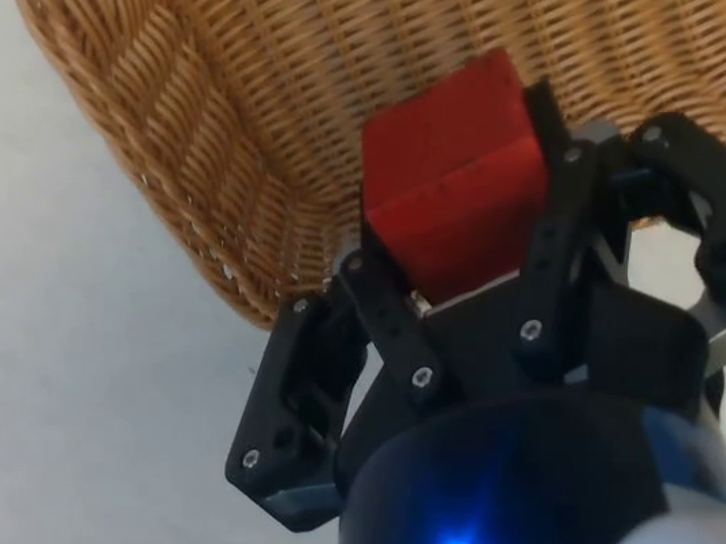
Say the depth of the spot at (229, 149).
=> approximately 344 mm
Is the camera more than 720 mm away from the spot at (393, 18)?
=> no
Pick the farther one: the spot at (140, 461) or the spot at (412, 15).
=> the spot at (140, 461)
